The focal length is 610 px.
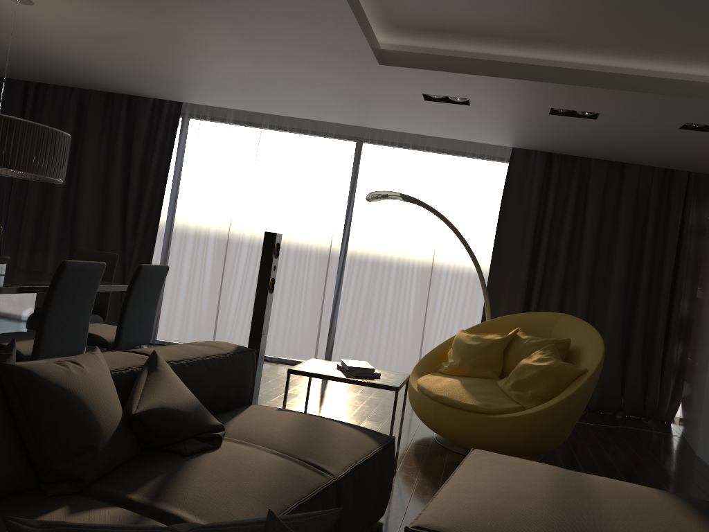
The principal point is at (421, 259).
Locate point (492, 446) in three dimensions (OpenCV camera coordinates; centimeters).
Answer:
(44, 116, 380)

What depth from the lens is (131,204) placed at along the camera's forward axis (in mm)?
6305

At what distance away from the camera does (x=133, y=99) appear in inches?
251

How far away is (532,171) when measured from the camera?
6.11 meters

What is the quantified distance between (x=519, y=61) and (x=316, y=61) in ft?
4.56

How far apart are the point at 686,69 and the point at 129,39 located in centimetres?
379

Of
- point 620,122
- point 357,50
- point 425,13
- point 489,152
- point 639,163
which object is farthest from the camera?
point 489,152

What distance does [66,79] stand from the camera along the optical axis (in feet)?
19.0

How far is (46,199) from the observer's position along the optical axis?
6336mm

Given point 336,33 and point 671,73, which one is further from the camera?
point 671,73

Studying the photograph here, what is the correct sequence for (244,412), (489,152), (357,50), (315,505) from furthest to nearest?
(489,152) > (357,50) > (244,412) > (315,505)

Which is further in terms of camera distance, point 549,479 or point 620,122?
point 620,122

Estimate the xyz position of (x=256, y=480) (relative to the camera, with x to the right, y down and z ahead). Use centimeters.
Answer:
(-53, 71, 196)

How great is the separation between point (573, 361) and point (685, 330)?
2.36 m

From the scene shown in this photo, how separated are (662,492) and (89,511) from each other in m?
2.12

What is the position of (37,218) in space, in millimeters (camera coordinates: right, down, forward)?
(-3950, -426, 6269)

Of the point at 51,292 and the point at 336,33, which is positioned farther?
the point at 336,33

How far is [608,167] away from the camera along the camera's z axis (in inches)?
241

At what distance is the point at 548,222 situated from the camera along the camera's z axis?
238 inches

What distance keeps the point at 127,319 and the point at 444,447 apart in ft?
7.37

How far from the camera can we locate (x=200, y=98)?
18.9 ft

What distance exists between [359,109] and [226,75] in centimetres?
113

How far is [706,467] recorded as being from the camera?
15.3 feet
